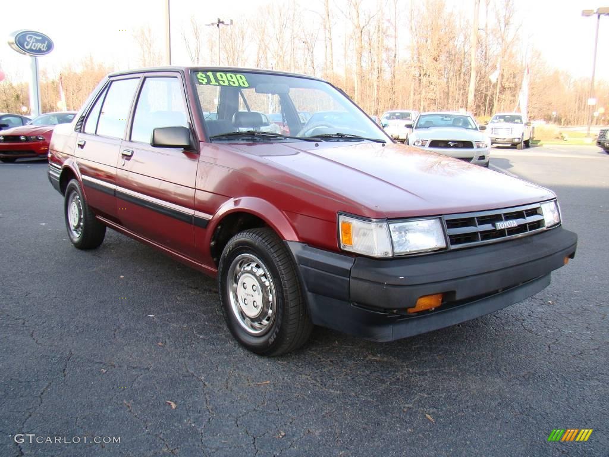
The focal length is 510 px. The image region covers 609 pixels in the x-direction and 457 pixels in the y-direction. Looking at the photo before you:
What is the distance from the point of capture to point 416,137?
12289mm

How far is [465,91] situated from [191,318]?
4492cm

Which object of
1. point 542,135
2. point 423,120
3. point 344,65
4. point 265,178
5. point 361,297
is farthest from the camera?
point 344,65

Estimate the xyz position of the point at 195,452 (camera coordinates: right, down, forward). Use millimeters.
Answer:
(-445, 913, 2074)

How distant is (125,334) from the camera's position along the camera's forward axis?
3.17 meters

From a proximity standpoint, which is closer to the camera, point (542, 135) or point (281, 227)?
point (281, 227)

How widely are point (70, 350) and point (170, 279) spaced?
1368mm

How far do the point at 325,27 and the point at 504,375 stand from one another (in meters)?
39.2

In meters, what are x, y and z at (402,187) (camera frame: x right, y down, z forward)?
(0.52, -0.22, 2.69)

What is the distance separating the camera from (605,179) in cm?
1177

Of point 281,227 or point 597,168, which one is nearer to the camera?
point 281,227

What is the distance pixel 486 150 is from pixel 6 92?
39.0 metres

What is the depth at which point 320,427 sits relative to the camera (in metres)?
2.25

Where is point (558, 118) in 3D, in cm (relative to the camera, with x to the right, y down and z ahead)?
(3231, -1402, 6462)

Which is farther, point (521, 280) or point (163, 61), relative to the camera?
point (163, 61)

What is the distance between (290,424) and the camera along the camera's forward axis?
227 centimetres

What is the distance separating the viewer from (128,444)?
211cm

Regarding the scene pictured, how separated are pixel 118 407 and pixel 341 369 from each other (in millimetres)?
1146

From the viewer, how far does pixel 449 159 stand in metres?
3.67

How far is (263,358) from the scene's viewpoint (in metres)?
2.89

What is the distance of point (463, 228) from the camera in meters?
2.53

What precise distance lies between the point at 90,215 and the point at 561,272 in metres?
4.37

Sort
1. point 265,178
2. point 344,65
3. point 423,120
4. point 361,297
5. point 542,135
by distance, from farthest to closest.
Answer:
point 344,65
point 542,135
point 423,120
point 265,178
point 361,297
